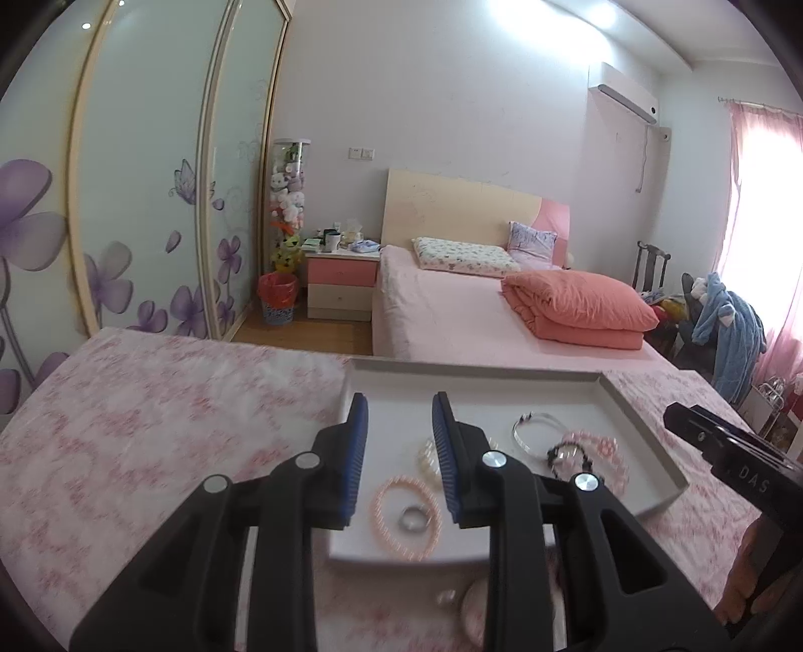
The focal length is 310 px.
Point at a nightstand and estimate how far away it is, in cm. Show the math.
Position in the image: (341, 279)
Edge pixels: (339, 319), (342, 249)
Span in the image = sqrt((342 - 339)^2 + (319 - 249)^2) = 70 px
Physical span: about 46.0 cm
Distance from the camera = focal length * physical span / span in the image = 310 * 46.0 / 70 = 203.7 cm
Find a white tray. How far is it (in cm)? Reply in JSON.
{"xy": [486, 397], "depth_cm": 32.7}
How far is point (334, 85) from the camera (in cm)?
161.4
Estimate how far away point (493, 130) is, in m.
1.860
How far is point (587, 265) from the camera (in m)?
2.414
